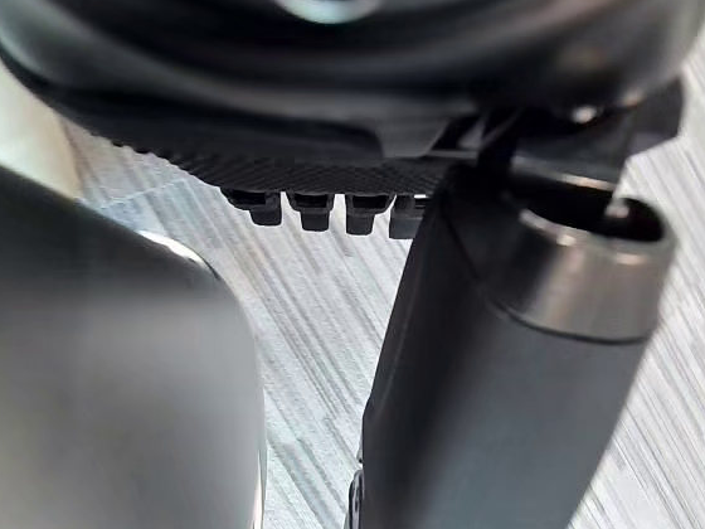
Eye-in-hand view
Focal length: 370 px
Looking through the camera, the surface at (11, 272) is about 13.0 centimeters away.
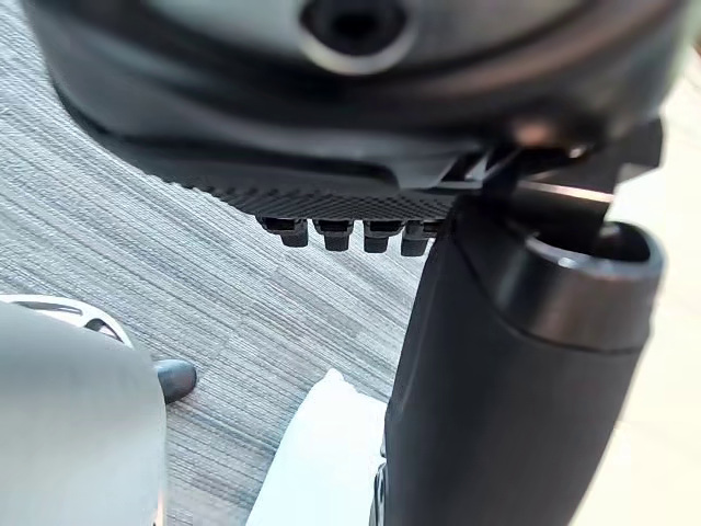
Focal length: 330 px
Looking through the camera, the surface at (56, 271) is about 48.3 centimeters away.
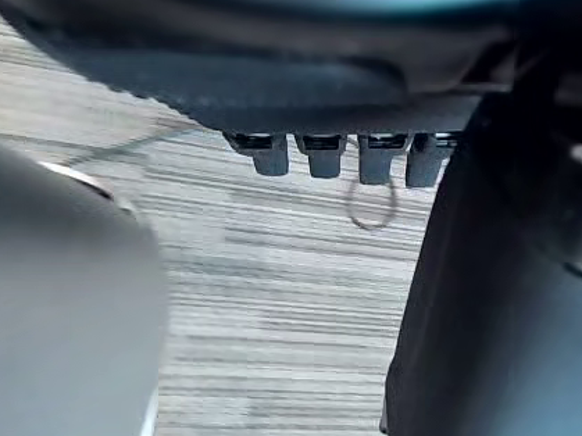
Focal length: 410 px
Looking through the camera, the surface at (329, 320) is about 61.2 centimeters away.
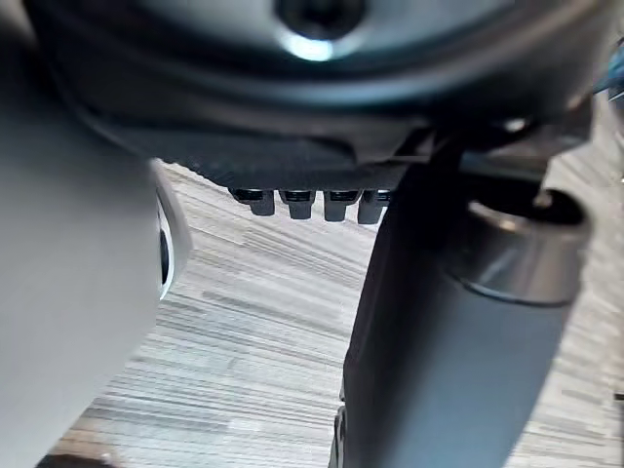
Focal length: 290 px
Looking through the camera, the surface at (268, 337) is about 64.4 centimeters away.
